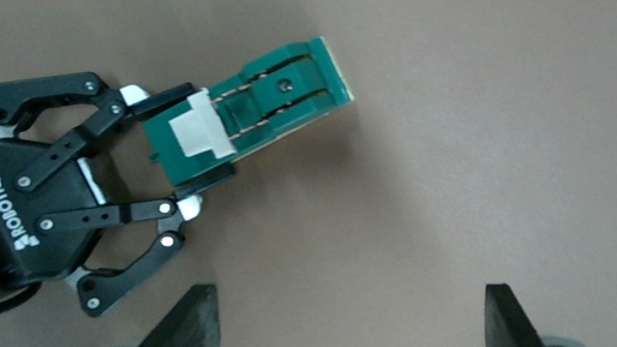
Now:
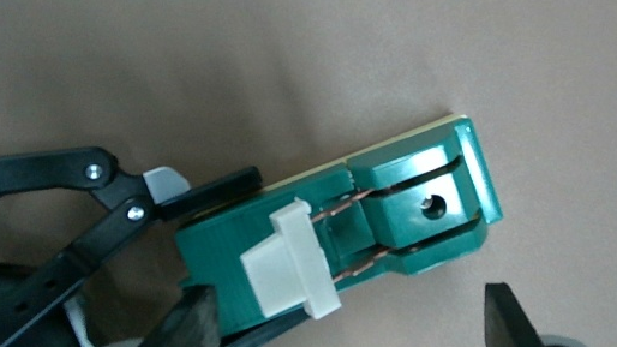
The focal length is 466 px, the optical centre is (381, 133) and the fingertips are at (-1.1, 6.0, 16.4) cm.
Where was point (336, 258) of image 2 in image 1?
[233, 126]
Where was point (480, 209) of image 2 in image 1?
[326, 89]
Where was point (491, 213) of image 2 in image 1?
[342, 95]
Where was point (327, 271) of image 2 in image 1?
[223, 130]
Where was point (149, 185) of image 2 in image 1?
[123, 95]
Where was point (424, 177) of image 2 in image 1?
[275, 67]
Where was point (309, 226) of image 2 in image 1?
[208, 102]
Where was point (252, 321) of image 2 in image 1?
[192, 173]
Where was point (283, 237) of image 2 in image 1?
[193, 109]
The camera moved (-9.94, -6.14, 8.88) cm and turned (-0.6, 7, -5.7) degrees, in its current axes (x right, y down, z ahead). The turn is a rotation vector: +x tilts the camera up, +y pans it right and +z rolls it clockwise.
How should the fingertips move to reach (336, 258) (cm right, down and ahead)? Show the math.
In image 1: (233, 126)
Lens distortion: small
With the camera's turn undone = (233, 126) rotated by (0.6, -7, 5.7) degrees = (169, 102)
Parallax in x = 169 - 336 = -167 px
Pixels from centre = 169 - 381 = -212 px
Depth = (focal length * move right - pixels from centre * move ahead) / parallax = (466 * (-9.94) - (-212) * 8.88) / (-167) = (-4632.04 - (-1882.56)) / (-167) = -2749.48 / (-167) = 16.5 cm
Right of the camera = (x - centre x) * depth / focal length = (336 - 381) * 16.5 / 466 = -1.6 cm
Down from the camera = (y - centre y) * depth / focal length = (258 - 133) * 16.5 / 466 = 4.4 cm
From the fingertips = (right, down, depth) - fingertips = (-1.6, 4.4, 16.5) - (-1.1, 6.0, 16.4) = (-0.5, -1.6, 0.1) cm
Between the fingers? maybe
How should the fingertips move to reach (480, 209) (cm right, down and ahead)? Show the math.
In image 1: (326, 89)
Lens distortion: small
With the camera's turn undone = (326, 89) rotated by (0.6, -7, 5.7) degrees = (272, 75)
Parallax in x = 272 - 480 = -208 px
Pixels from centre = 272 - 381 = -109 px
Depth = (focal length * move right - pixels from centre * move ahead) / parallax = (466 * (-9.94) - (-109) * 8.88) / (-208) = (-4632.04 - (-967.92)) / (-208) = -3664.12 / (-208) = 17.6 cm
Right of the camera = (x - centre x) * depth / focal length = (480 - 381) * 17.6 / 466 = 3.7 cm
Down from the camera = (y - centre y) * depth / focal length = (209 - 133) * 17.6 / 466 = 2.9 cm
From the fingertips = (right, down, depth) - fingertips = (3.7, 2.9, 17.6) - (-1.1, 6.0, 16.4) = (4.8, -3.1, 1.2) cm
Between the fingers? no
